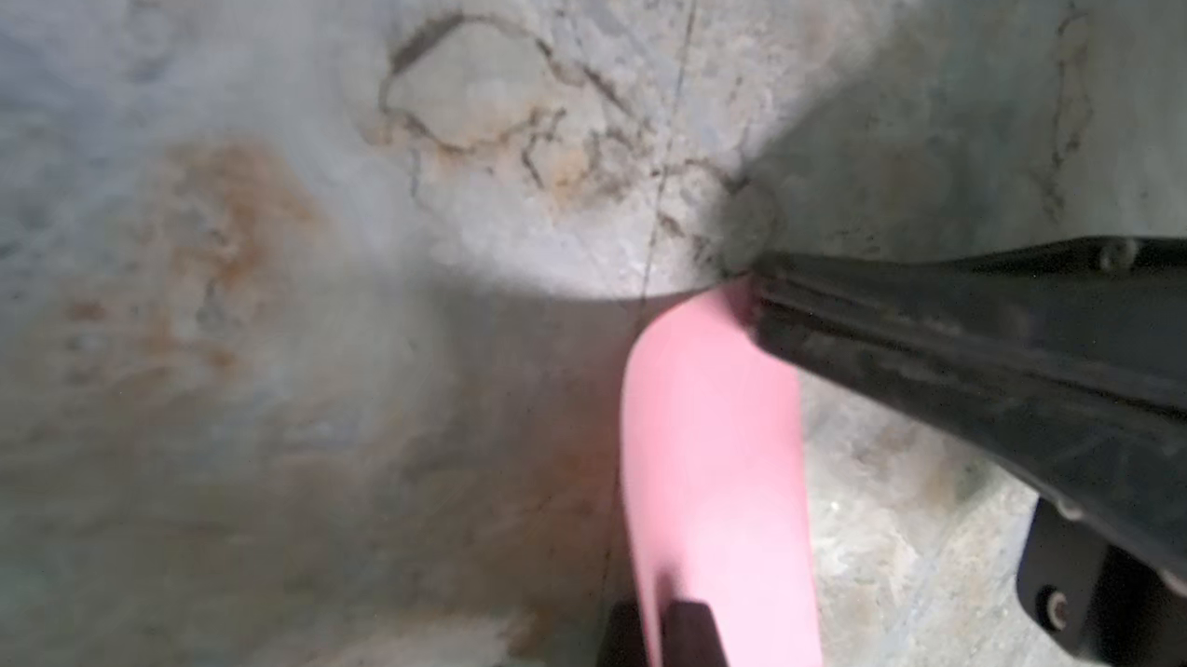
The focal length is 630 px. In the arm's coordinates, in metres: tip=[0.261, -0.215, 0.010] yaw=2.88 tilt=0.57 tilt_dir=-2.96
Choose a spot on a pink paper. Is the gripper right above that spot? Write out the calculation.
Pink paper: at (715, 465)
Going straight down, the gripper lands at: (644, 612)
Gap right in the image ~ 0.012 m
Gap up in the image ~ 0.022 m
Image right, in the arm's axes = (cos(yaw), sin(yaw)) = (cos(2.88), sin(2.88)) = (-0.966, 0.259)
Image up, in the arm's axes = (-sin(yaw), cos(yaw)) = (-0.259, -0.966)
Move = gap right * image right + gap up * image up = 0.012 * (-0.966, 0.259) + 0.022 * (-0.259, -0.966) = (-0.017, -0.018) m
Goal = tip + move = (0.261, -0.215) + (-0.017, -0.018) = (0.244, -0.233) m
Distance to move = sqrt((-0.017)**2 + (-0.018)**2) = 0.025 m
Lined up (within 0.02 m)? 0.025 >= 0.02, so no
